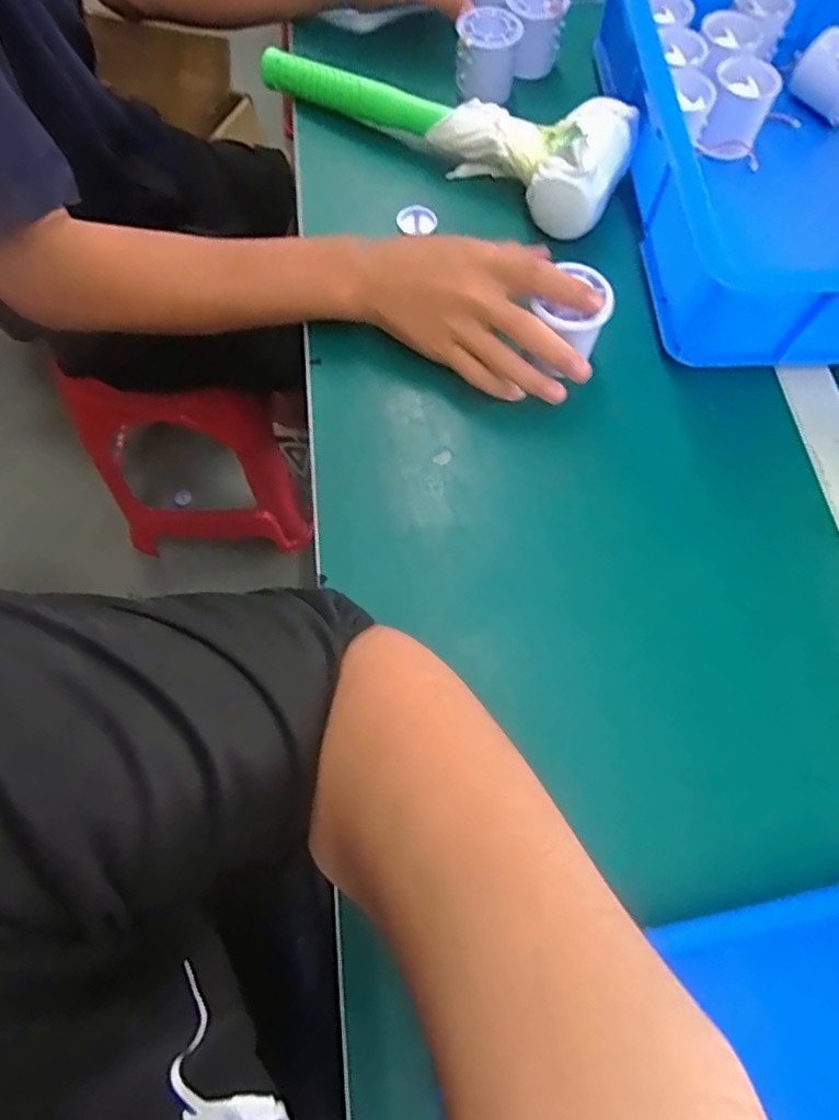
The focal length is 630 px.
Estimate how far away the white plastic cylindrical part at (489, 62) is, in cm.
55.8
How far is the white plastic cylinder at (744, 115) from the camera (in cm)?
52.5
